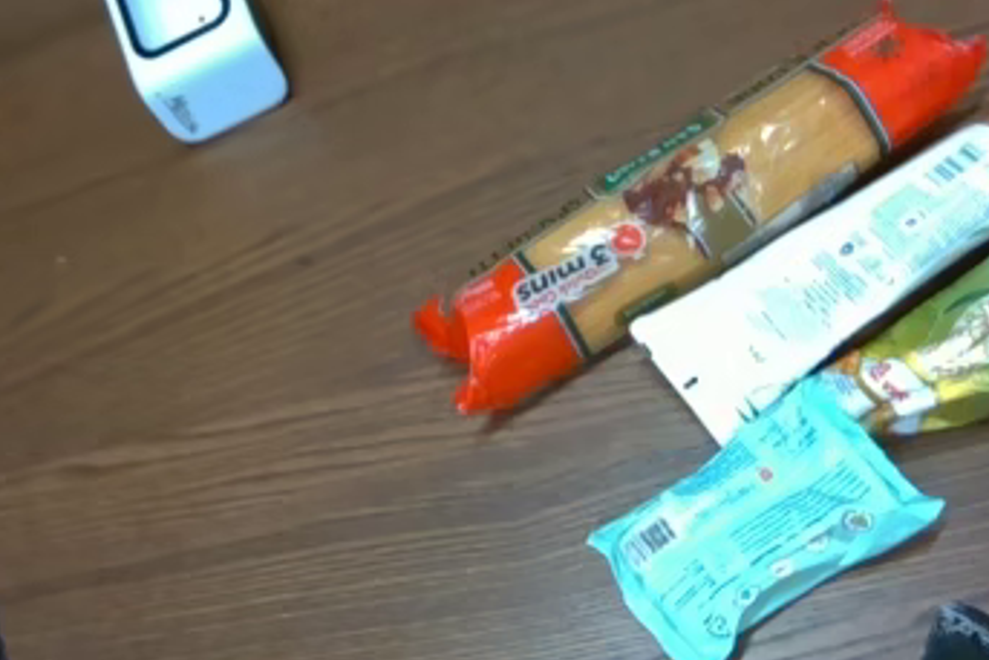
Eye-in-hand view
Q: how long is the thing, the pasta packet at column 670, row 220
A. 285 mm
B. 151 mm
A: A
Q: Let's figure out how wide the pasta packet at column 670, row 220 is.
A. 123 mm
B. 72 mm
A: B
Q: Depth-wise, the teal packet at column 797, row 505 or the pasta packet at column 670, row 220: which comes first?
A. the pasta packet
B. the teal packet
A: B
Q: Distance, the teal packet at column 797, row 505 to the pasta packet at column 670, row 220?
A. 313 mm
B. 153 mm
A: B
